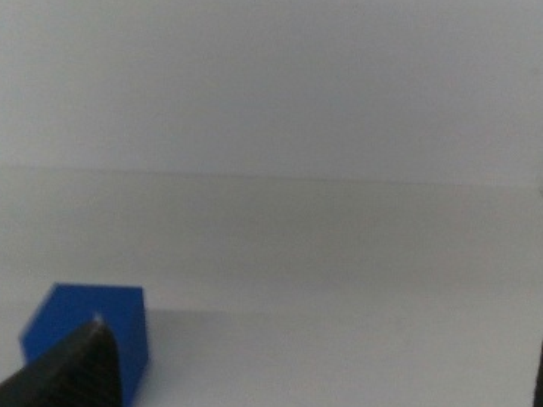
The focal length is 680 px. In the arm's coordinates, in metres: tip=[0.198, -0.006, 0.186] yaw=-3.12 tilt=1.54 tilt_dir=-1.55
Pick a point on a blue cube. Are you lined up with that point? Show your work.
Blue cube: pixel (77, 303)
Where the gripper would land if lowered straight down: below the picture
Gap right in the picture ~ -0.122 m
Gap up in the picture ~ 0.227 m
Picture right, in the arm's axes = (cos(yaw), sin(yaw)) = (cos(-3.12), sin(-3.12)) = (-1.000, -0.022)
Picture up, in the arm's axes = (-sin(yaw), cos(yaw)) = (0.022, -1.000)
Move = gap right * picture right + gap up * picture up = -0.122 * (-1.000, -0.022) + 0.227 * (0.022, -1.000) = (0.127, -0.224) m
New position = tip + move = (0.198, -0.006) + (0.127, -0.224) = (0.325, -0.230) m
Length of the move = sqrt(0.127**2 + (-0.224)**2) = 0.257 m
Lined up (within 0.02 m)? 0.257 >= 0.02, so no
